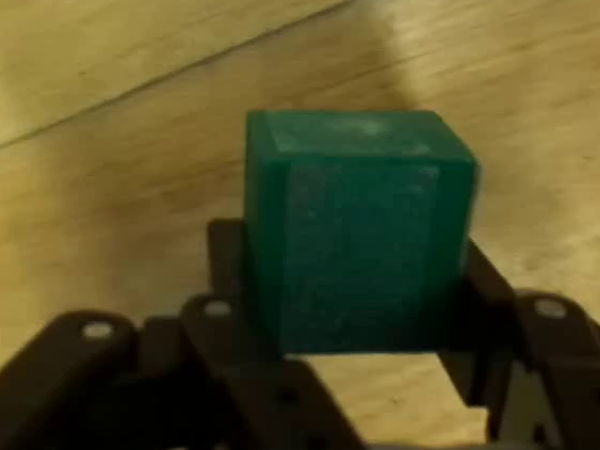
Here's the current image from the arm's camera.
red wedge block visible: NO
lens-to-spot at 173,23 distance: 18.6 cm
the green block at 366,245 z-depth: 14.2 cm
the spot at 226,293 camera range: 13.0 cm
